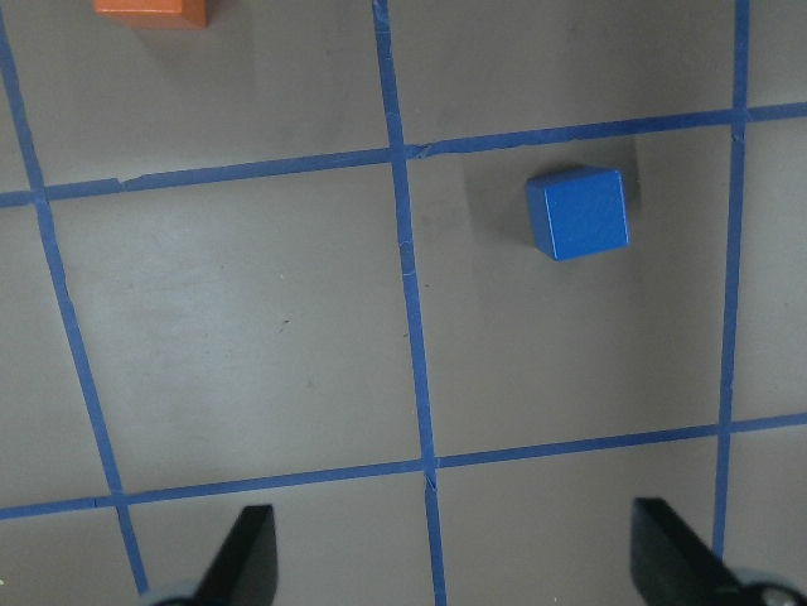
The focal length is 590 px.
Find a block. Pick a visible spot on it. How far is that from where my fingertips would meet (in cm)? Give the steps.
Where the fingertips would meet: pixel (449, 514), depth ≈ 16.0 cm
Block: pixel (578, 217), depth ≈ 36.8 cm
Forward = object depth - fingertip depth = 36.8 - 16.0 = 20.8 cm
Right of the fingertips ≈ 9.6 cm
Down from the fingertips ≈ -11.1 cm
Total distance = √(forward² + right² + down²) = √(20.8² + 9.6² + (-11.1)²) = 25.5 cm
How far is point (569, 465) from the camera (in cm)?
47.1
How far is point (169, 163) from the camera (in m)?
0.40
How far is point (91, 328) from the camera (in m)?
0.42
